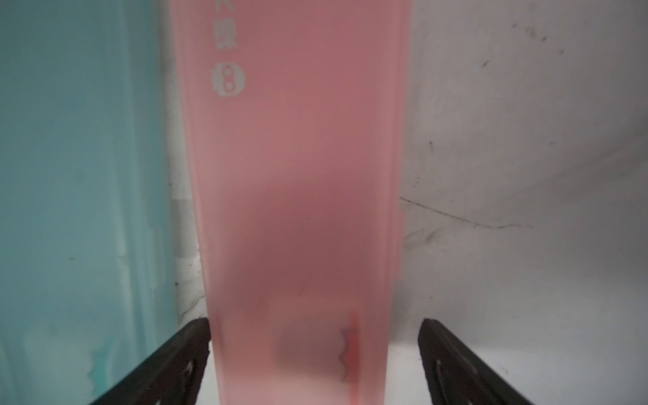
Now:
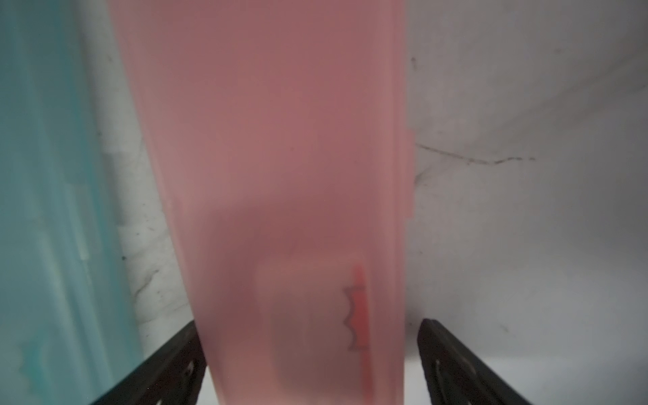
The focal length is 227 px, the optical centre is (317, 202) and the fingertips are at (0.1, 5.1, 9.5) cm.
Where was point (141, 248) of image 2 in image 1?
[192, 277]
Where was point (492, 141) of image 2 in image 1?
[495, 209]
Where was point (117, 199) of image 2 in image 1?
[178, 236]
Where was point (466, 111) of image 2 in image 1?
[474, 185]
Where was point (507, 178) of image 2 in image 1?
[508, 240]
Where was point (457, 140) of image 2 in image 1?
[465, 207]
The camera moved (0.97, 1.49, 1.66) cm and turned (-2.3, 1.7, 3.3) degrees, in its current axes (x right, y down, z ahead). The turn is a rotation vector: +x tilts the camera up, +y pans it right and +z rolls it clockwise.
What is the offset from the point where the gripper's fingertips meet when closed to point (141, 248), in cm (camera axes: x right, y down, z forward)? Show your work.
Same point in image 1: (192, 277)
Lens distortion: small
Without the rotation = (192, 277) rotated by (2.3, -1.7, -3.3) degrees = (189, 275)
Shift in x = 189 - 141 = 48 px
Pixels from centre = 189 - 317 = -128 px
Depth = (focal length · move right - pixels from centre · move ahead) / shift = (227 · 0.97 - (-128) · 1.66) / 48 = (220.19 - (-212.48)) / 48 = 432.67 / 48 = 9.0 cm
Right of the camera = (x - centre x) · depth / focal length = (141 - 317) · 9.0 / 227 = -7.0 cm
Down from the camera = (y - centre y) · depth / focal length = (248 - 202) · 9.0 / 227 = 1.8 cm
From the fingertips = (right, down, depth) - fingertips = (-7.0, 1.8, 9.0) - (0.1, 5.1, 9.5) = (-7.1, -3.3, -0.5) cm
Is that point where the fingertips would close? no
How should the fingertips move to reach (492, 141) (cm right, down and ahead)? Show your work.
Same point in image 1: (495, 209)
Lens distortion: small, but non-square pixels can throw off triangulation
Depth by eye ≈ 7.9 cm
Right of the camera = (x - centre x) · depth / focal length = (492 - 317) · 7.9 / 227 = 6.1 cm
Down from the camera = (y - centre y) · depth / focal length = (141 - 202) · 7.9 / 227 = -2.1 cm
From the fingertips = (right, down, depth) - fingertips = (6.1, -2.1, 7.9) - (0.1, 5.1, 9.5) = (6.0, -7.2, -1.6) cm
Is that point where the fingertips would close? no
